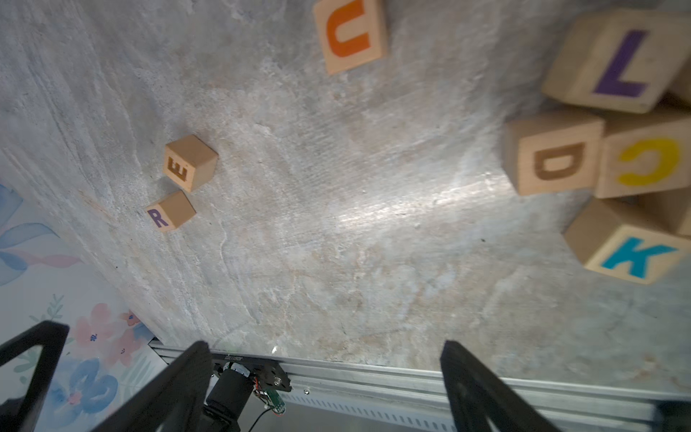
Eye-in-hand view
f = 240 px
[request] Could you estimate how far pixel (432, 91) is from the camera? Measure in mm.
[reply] 143
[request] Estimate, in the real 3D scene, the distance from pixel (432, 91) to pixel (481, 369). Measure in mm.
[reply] 132
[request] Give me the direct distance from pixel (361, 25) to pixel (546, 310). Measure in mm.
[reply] 230
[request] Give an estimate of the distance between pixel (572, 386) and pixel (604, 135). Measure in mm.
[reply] 229
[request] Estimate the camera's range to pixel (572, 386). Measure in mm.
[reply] 217
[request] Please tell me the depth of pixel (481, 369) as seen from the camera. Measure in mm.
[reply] 75
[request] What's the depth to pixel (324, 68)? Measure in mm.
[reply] 156
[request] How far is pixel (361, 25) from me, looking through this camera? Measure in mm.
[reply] 114
